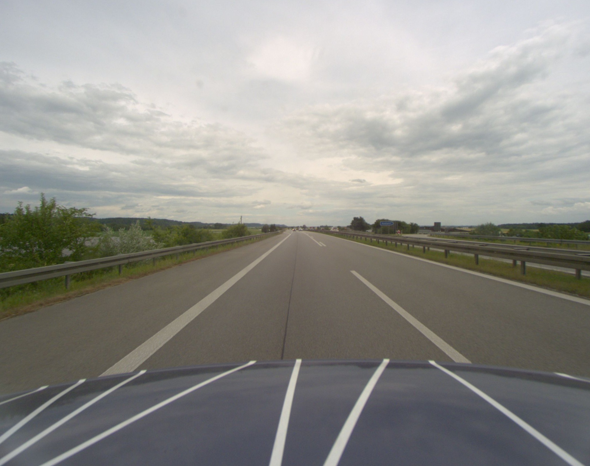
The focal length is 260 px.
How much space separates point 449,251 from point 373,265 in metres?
3.14

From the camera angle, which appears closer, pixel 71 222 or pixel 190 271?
pixel 190 271

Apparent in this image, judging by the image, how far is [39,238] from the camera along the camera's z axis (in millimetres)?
10349

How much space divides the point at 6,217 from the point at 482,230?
8809 cm

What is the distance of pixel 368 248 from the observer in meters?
19.0

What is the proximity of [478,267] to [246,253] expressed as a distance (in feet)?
41.3

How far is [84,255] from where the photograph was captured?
11.8 metres

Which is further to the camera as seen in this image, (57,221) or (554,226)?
(554,226)

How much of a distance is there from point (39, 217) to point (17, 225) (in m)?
0.82

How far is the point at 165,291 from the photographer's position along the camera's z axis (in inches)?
281

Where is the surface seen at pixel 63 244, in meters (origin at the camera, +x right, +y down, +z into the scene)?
(-9.52, 0.49, 10.87)

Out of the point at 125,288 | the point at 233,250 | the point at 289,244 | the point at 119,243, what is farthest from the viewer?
the point at 289,244

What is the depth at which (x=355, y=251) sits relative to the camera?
55.3 feet

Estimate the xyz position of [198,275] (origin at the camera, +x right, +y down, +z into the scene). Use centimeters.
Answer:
(-348, 153, 943)

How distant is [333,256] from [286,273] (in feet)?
18.4

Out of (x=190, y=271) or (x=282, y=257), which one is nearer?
(x=190, y=271)

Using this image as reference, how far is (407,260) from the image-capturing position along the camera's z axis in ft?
39.5

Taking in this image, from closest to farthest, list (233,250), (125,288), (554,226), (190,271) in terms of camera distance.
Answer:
(125,288) → (190,271) → (233,250) → (554,226)

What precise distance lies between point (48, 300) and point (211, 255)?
9.09 metres

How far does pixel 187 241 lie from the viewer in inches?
820

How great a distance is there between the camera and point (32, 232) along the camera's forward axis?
33.0 ft

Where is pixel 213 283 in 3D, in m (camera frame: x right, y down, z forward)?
(-2.47, 1.54, 7.95)

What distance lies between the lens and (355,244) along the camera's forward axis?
22.9 metres
